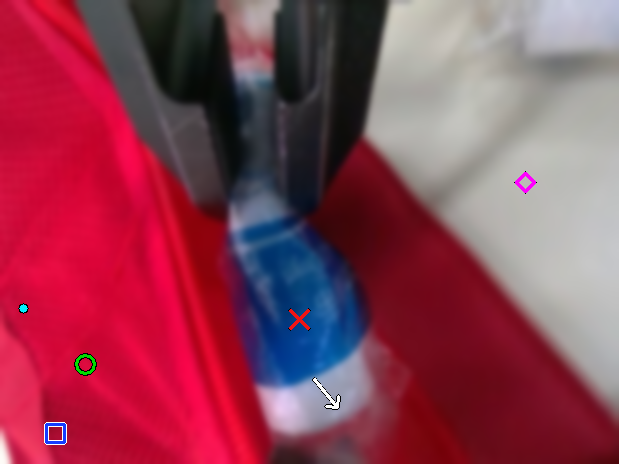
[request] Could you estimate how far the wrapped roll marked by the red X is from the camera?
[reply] 7.3 cm
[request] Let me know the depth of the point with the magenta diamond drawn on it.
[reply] 9.3 cm
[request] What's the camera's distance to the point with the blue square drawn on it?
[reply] 12.5 cm
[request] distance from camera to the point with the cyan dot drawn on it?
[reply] 13.2 cm
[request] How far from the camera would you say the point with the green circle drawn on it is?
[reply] 12.8 cm
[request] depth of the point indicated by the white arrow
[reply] 7.6 cm
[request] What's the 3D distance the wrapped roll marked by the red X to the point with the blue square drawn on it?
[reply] 11.1 cm
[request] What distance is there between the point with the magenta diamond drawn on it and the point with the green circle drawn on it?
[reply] 14.7 cm
